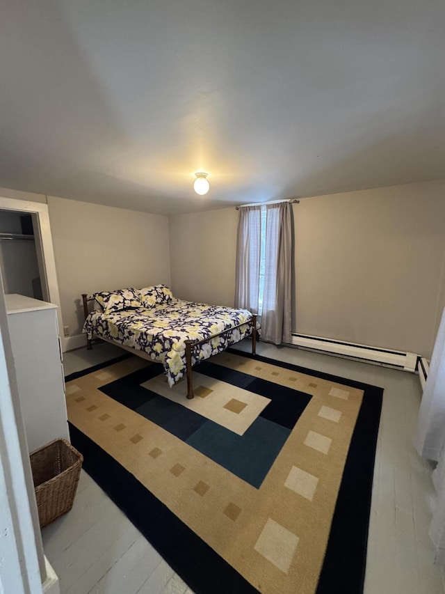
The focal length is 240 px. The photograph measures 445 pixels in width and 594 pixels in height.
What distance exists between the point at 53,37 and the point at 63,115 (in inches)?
22.7

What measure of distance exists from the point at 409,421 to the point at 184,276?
153 inches

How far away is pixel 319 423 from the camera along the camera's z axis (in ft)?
6.48

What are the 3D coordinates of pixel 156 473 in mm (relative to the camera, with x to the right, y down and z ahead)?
(-428, 1133, 1530)

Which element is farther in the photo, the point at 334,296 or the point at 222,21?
the point at 334,296

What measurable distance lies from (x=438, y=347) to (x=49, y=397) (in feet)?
8.06

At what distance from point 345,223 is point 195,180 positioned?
6.54ft

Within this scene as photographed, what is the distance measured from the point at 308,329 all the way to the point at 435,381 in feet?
6.70

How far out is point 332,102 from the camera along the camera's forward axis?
1253 millimetres

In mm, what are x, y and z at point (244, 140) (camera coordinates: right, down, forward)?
(153, -1093, 1659)

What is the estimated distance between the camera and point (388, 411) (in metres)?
2.14

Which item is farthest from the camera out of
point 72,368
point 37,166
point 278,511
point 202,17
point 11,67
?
point 72,368

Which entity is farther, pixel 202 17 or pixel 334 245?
pixel 334 245

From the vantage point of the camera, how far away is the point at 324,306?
3348mm

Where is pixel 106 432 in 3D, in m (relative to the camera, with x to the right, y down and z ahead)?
(-0.92, 1.07, 1.88)

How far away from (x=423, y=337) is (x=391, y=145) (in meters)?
2.16

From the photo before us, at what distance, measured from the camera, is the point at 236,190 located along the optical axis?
9.60 ft

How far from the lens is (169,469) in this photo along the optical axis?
1562mm

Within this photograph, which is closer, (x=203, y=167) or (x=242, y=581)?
(x=242, y=581)

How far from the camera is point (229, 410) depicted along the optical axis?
215cm

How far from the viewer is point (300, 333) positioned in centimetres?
359

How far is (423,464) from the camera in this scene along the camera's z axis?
1610 mm

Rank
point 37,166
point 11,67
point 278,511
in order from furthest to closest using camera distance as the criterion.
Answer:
1. point 37,166
2. point 278,511
3. point 11,67
